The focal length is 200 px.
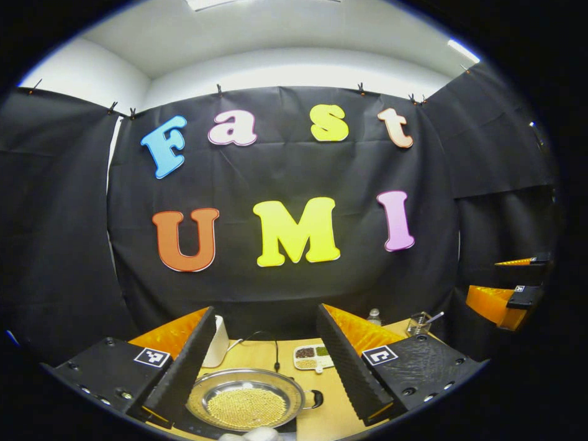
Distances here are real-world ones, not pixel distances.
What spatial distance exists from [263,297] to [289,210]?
403 millimetres

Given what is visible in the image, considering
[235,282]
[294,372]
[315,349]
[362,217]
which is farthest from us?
[362,217]

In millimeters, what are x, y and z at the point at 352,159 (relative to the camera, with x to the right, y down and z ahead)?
(258, -298, 800)

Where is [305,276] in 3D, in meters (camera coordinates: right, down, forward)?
(0.047, 0.247, 0.744)

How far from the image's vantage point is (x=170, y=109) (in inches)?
28.57

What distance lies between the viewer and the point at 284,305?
2.374ft

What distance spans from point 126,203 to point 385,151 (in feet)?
4.036

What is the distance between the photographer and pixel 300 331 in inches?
28.40

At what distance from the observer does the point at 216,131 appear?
0.744 m

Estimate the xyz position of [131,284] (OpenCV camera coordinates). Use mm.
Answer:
(-733, 335, 643)

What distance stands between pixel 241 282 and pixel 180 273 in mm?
256

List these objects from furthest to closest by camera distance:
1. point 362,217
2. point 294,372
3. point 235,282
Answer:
point 362,217
point 235,282
point 294,372

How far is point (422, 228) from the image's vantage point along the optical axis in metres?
0.796

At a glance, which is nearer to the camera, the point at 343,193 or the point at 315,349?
the point at 315,349

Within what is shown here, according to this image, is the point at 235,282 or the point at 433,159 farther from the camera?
the point at 433,159

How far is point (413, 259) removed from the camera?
77.6cm

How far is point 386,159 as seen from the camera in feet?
2.650

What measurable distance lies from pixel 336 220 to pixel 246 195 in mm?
367

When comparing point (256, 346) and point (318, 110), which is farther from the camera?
point (318, 110)

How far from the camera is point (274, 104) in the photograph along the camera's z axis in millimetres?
780

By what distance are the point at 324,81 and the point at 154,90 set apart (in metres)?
1.124

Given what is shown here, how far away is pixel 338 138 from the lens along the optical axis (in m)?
0.802

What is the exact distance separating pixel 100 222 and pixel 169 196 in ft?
1.278
